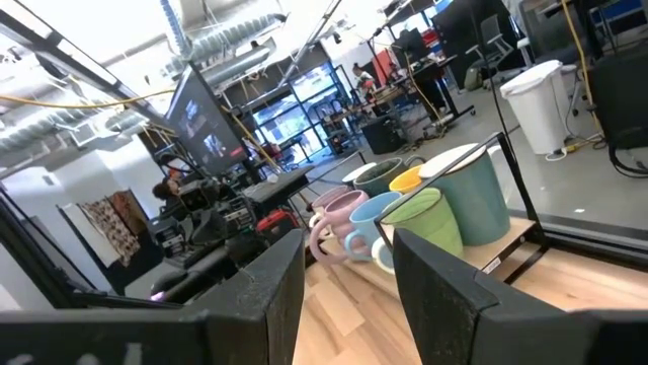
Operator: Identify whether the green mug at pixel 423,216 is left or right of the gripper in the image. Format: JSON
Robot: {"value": "right"}
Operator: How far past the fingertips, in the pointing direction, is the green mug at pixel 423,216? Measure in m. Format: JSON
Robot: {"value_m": 0.251}
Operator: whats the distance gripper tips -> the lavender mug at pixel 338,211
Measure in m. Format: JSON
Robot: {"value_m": 0.449}
